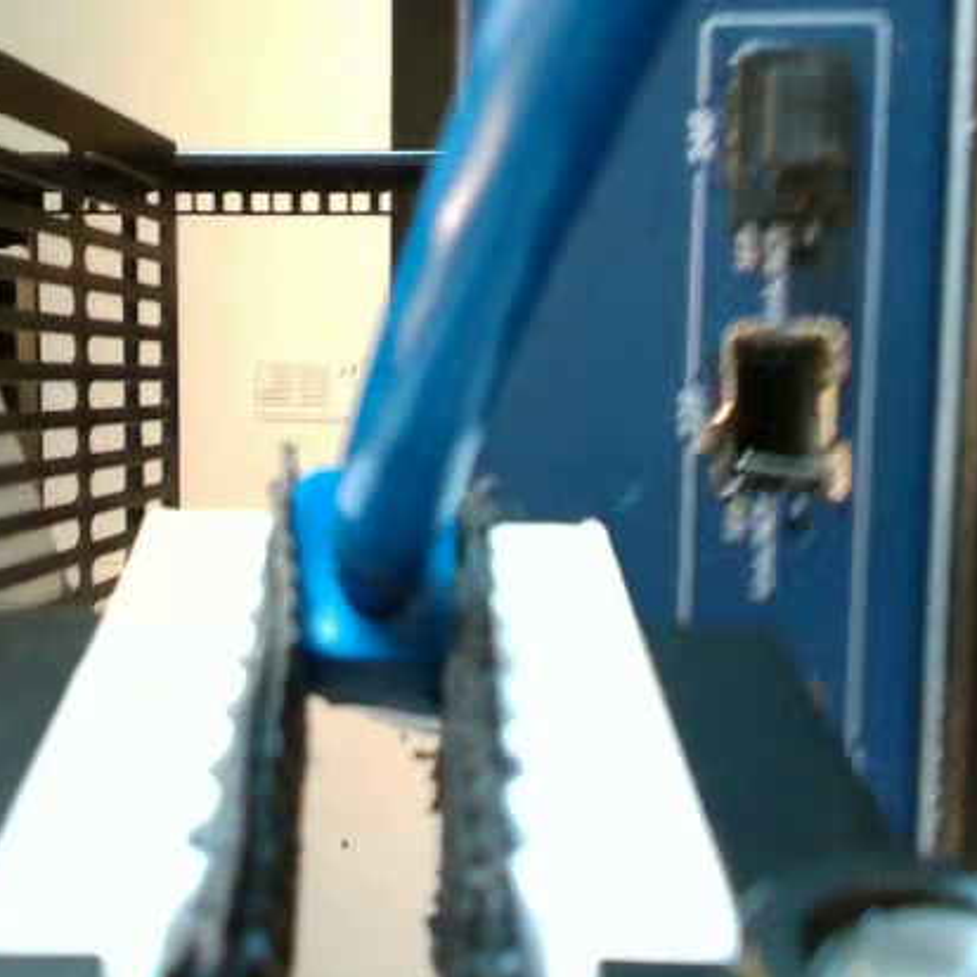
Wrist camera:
Query: Camera distance of the port located at [772, 438] (m)? Answer in JSON.
Result: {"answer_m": 0.135}
Query: What would the port located at [772, 438] measure tip to tip (m)? Answer in JSON.
Result: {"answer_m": 0.015}
Query: Hey, how wide's the port located at [772, 438] (m)? Answer in JSON.
Result: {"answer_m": 0.011}
